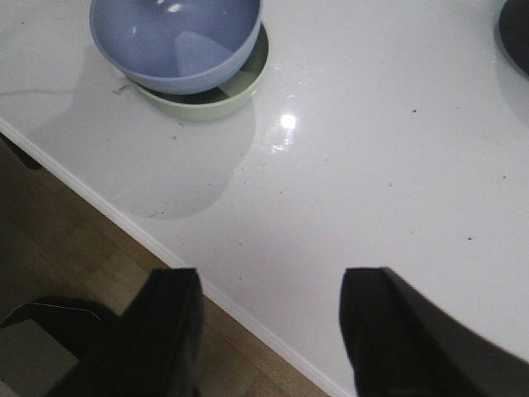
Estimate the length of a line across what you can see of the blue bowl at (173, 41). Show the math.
True size ≈ 11.9 cm
Edges: (97, 47), (254, 47)
Size in the image = 254 − 97 = 157 px
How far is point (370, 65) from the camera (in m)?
0.44
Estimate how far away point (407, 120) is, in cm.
41.7
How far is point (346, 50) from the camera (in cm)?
44.6
